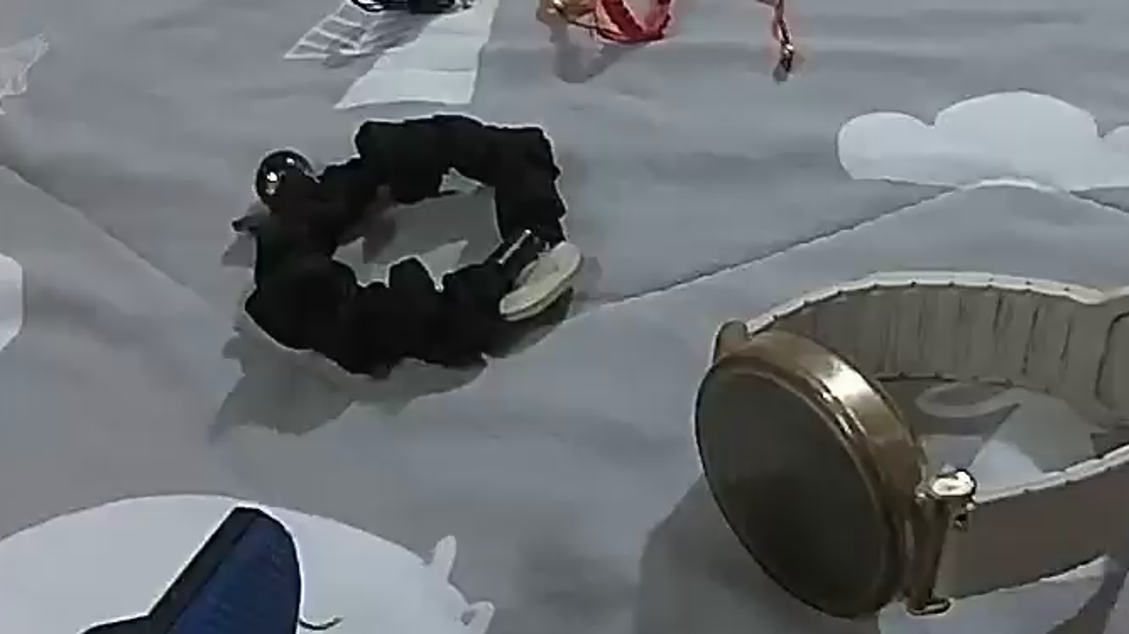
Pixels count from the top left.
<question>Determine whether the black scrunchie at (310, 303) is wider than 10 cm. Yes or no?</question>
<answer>no</answer>
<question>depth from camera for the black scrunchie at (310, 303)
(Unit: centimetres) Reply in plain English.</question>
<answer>From the viewpoint of this photo, the black scrunchie at (310, 303) is 17.9 cm away.</answer>
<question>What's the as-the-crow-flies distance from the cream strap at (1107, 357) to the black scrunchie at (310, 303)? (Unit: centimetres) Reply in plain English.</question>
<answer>The real-world distance between the cream strap at (1107, 357) and the black scrunchie at (310, 303) is approximately 14.1 cm.</answer>
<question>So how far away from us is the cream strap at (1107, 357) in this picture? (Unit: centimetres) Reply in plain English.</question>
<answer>From the lens, the cream strap at (1107, 357) is about 16.9 cm away.</answer>
